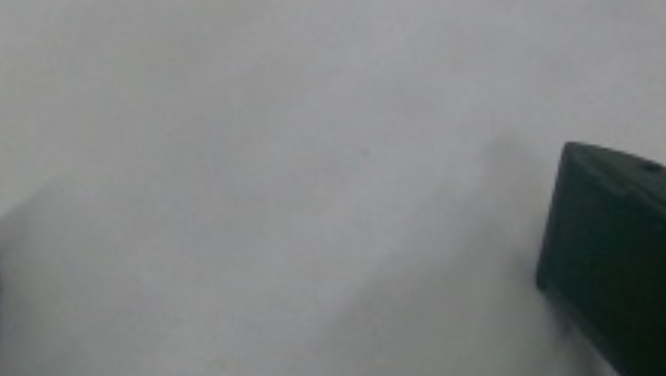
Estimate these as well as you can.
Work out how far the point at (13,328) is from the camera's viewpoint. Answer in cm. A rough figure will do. Around 8 cm
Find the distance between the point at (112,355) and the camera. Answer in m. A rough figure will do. Around 0.09 m
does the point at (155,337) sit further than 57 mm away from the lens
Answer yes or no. Yes
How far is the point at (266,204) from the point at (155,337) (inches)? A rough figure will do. Around 1 in
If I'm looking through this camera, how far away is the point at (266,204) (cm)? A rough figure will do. Around 11 cm
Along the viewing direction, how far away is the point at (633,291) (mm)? Around 63 mm
